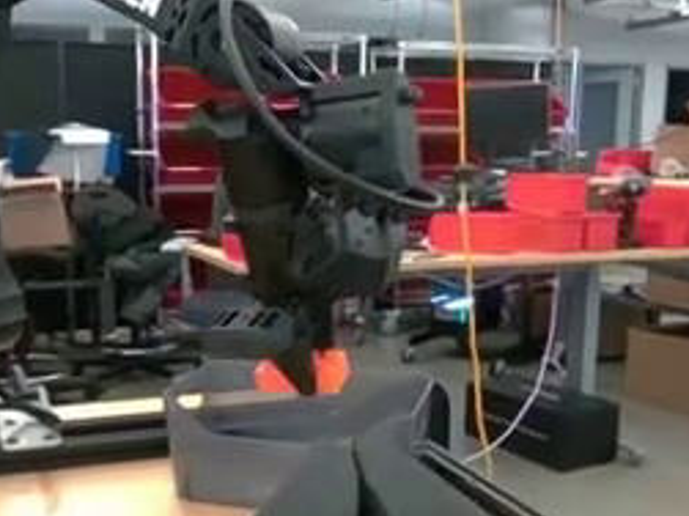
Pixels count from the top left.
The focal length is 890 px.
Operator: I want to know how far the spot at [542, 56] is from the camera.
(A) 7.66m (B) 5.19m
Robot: (B)
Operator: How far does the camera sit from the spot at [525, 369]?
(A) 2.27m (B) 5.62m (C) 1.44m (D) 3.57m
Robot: (D)
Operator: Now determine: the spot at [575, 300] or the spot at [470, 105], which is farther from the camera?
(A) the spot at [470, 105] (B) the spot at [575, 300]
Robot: (A)
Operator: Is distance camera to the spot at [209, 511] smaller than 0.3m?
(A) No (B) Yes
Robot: (A)
